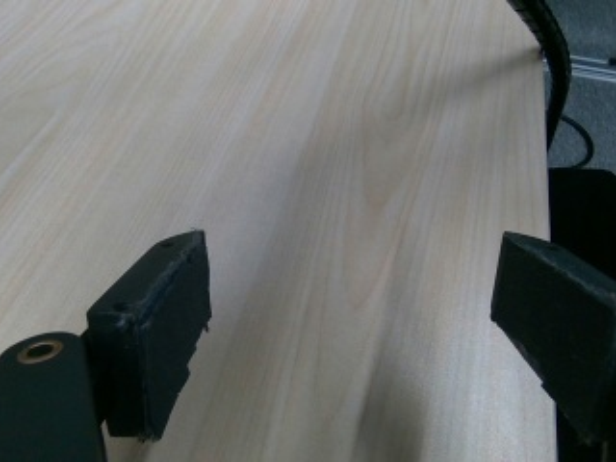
How far apart are the spot at pixel (141, 360) and the bare wooden table at (312, 174) in real space, point to point in cm? Round it.
13

camera to the bare wooden table at (312, 174) distance pls
(Unit: cm) Round it.
18

Depth of the spot at pixel (362, 178) from the viewer in cm? Round it.
18

What is the depth value of the spot at pixel (139, 299) in cm? Round it.
7

How long would a straight line from the spot at pixel (99, 101) to the spot at pixel (493, 87) be in cm? Round it.
20

Report the point-to-point distance between the spot at pixel (362, 178) and the spot at pixel (584, 197). (Unit: cm) Round it.
19

between the spot at pixel (99, 101) and the spot at pixel (584, 197) which is further from camera
spot at pixel (584, 197)

